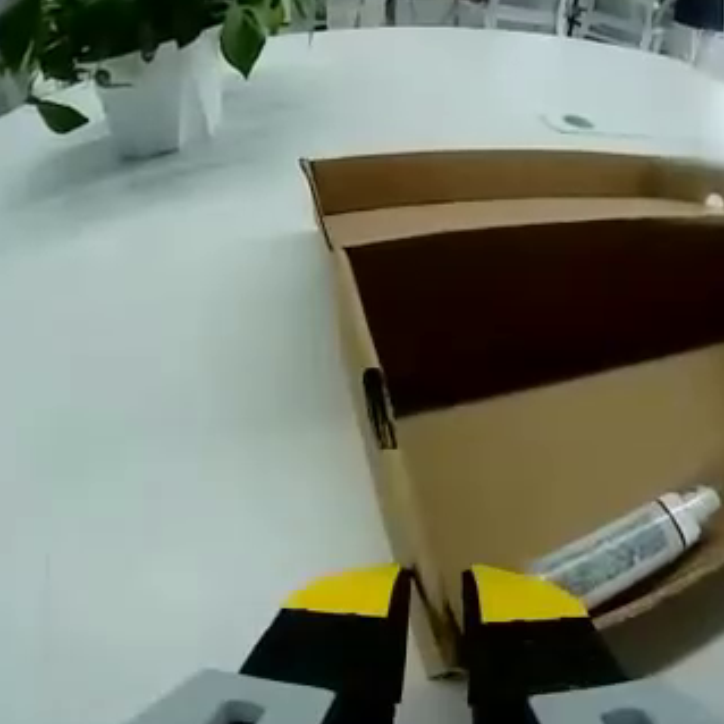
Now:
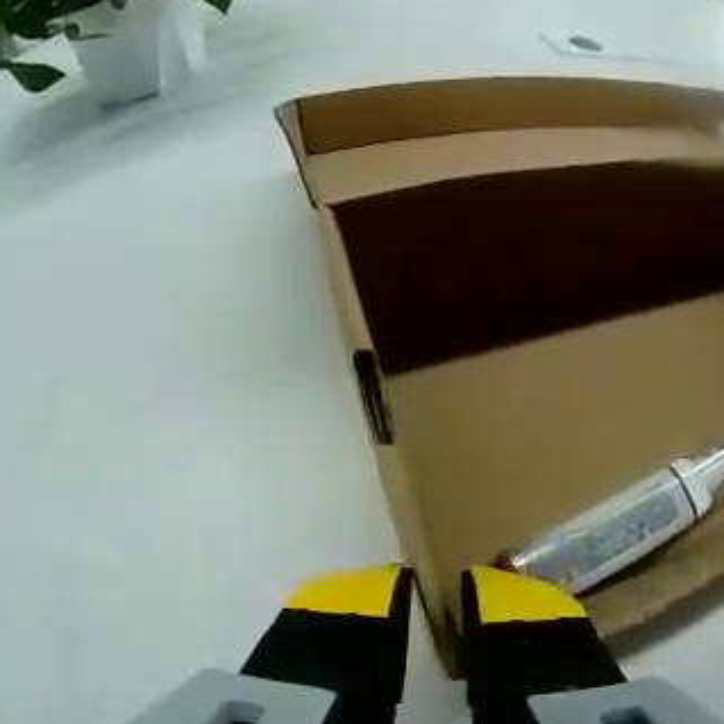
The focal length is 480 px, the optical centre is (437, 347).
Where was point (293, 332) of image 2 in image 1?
[302, 375]
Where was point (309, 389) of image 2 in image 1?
[316, 427]
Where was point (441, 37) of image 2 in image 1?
[444, 114]
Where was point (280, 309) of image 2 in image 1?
[290, 354]
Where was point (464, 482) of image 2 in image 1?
[462, 515]
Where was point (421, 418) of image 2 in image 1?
[421, 457]
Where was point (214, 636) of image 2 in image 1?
[209, 656]
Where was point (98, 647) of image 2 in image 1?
[87, 662]
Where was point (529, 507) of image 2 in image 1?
[525, 539]
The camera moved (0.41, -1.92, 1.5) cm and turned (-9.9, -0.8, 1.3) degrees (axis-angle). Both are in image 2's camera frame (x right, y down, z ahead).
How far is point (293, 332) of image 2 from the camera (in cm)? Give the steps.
Same point in image 1: (302, 375)
Lens distortion: small
With the camera's turn undone = (302, 375) rotated by (9.9, 0.8, -1.3) degrees = (308, 295)
Parallax in y = 295 − 332 = -37 px
Pixels from centre = 295 − 347 = -52 px
Depth = (focal length × move down − pixels from centre × move ahead) / parallax = (480 × (-1.92) − (-52) × 1.5) / (-37) = (-921.6 − (-78)) / (-37) = -843.6 / (-37) = 22.8 cm
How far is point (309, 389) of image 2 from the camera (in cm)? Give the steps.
Same point in image 1: (316, 427)
Lens distortion: small
With the camera's turn undone = (316, 427) rotated by (9.9, 0.8, -1.3) degrees = (326, 346)
Parallax in y = 346 − 389 = -43 px
Pixels from centre = 346 − 347 = -1 px
Depth = (focal length × move down − pixels from centre × move ahead) / parallax = (480 × (-1.92) − (-1) × 1.5) / (-43) = (-921.6 − (-1.5)) / (-43) = -920.1 / (-43) = 21.4 cm
